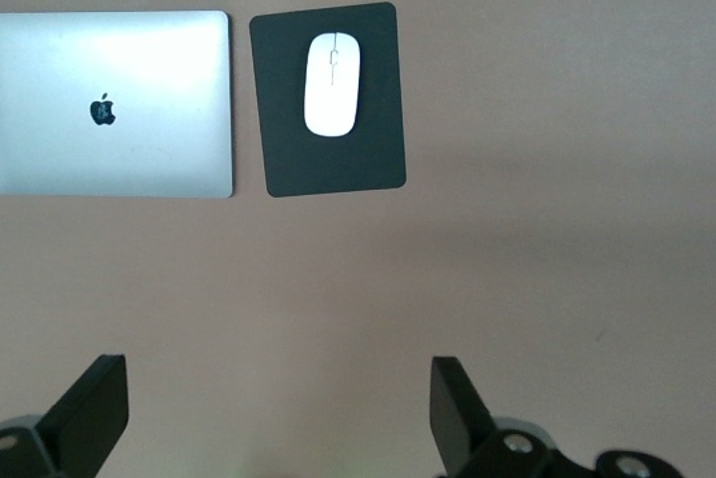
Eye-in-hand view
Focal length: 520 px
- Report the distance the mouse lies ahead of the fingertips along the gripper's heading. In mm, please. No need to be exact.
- about 427 millimetres
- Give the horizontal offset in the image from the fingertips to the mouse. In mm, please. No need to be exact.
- 32 millimetres right
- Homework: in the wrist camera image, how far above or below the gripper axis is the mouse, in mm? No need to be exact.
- 135 millimetres up
